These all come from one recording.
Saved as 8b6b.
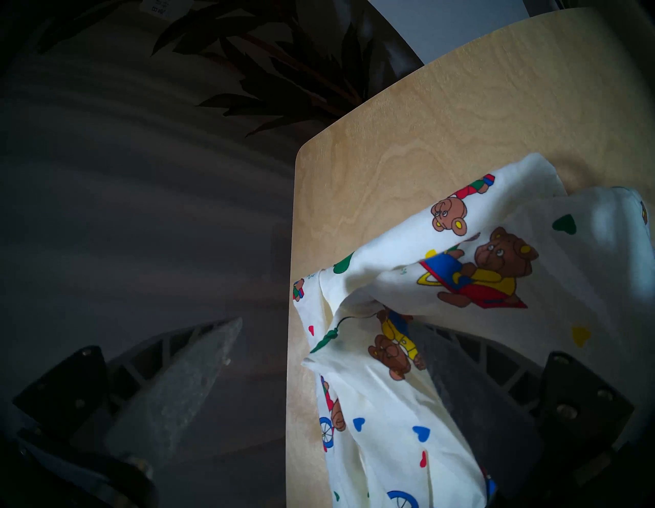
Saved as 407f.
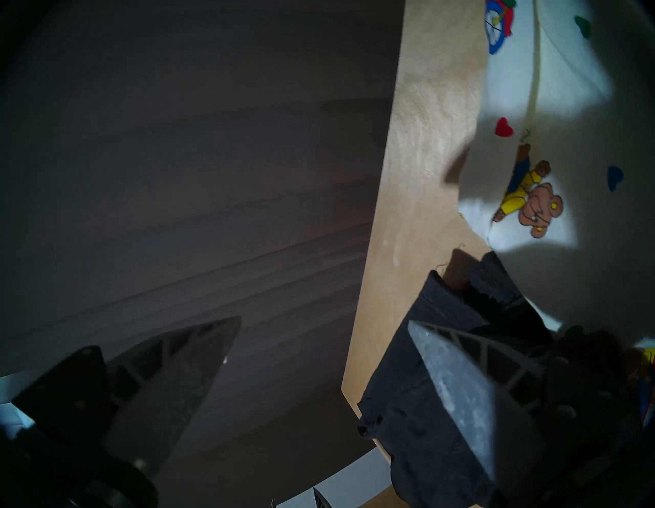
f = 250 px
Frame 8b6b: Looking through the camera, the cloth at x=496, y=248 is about 10.0cm away.
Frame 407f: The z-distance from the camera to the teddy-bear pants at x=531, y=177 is 10.9cm.
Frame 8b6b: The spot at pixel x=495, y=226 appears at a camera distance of 10.7cm.
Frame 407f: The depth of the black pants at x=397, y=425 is 35.3cm.
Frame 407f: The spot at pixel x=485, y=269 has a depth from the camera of 16.2cm.
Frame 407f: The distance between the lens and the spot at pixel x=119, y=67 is 40.1cm.
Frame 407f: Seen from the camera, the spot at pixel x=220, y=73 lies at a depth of 51.8cm.
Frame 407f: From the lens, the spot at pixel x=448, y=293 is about 17.9cm away.
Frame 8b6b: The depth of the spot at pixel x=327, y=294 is 20.7cm.
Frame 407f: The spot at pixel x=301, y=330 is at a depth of 125.6cm.
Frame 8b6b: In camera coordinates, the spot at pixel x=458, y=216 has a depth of 13.8cm.
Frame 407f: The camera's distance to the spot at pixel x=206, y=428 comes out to 142.3cm.
